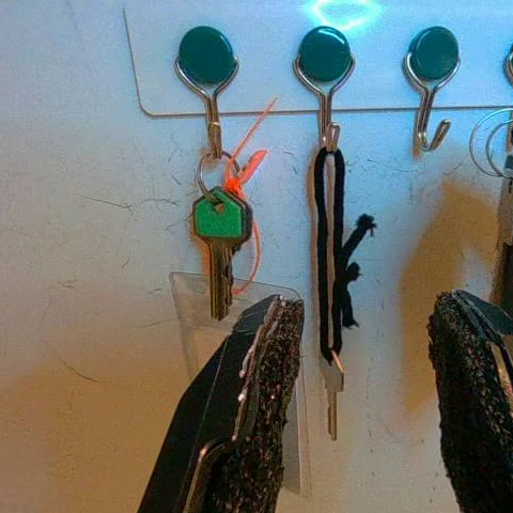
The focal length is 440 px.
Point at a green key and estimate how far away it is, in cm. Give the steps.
Pixel: (204, 53)
Edge pixels: (179, 56), (233, 56)
Apparent size = 233 - 179 = 54 px
Physical size ≈ 1.4 cm
Depth = focal length * physical size / apparent size = 440 * 1.4 / 54 = 11.4 cm
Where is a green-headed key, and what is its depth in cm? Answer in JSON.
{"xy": [223, 218], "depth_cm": 12.7}
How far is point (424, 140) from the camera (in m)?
0.139
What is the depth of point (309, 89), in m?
0.128
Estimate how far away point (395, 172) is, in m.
0.143
